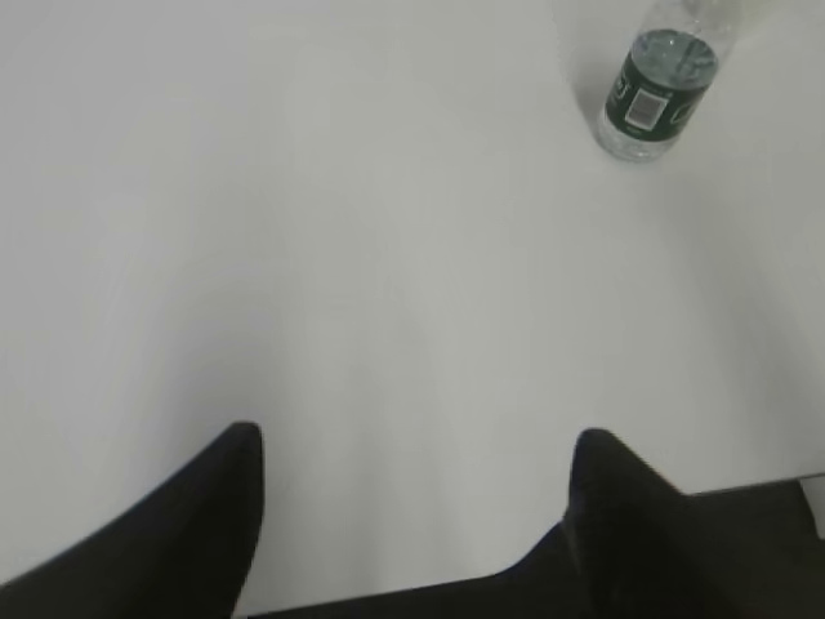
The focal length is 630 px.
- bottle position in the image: 658,84
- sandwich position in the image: not in view
